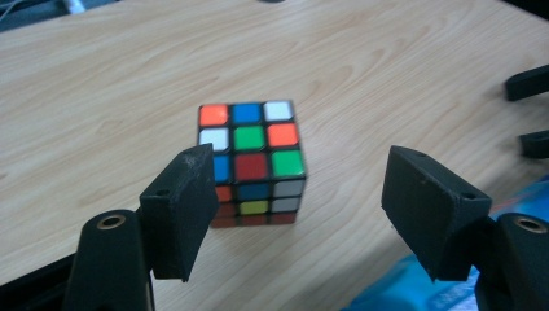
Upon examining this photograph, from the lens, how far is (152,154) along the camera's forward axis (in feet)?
0.699

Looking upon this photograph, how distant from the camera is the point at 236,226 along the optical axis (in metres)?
0.181

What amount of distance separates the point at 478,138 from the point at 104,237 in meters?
0.273

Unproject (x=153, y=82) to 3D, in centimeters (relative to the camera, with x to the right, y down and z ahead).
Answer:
(-11.2, -6.8, 25.9)

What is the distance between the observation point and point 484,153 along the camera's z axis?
225mm

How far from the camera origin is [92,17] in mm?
318

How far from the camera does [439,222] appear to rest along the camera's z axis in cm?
7.4

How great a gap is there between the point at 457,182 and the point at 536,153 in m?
0.205

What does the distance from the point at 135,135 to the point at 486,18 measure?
423 millimetres

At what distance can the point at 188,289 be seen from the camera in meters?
0.161

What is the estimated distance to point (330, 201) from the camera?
0.642 ft

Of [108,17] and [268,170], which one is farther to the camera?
[108,17]

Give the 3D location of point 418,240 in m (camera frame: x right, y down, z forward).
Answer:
(0.043, 0.025, 0.083)

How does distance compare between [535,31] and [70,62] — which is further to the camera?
[535,31]

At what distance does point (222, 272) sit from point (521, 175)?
0.761 feet

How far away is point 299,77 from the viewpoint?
270 mm

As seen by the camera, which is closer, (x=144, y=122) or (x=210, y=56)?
(x=144, y=122)

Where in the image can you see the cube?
[251, 156]
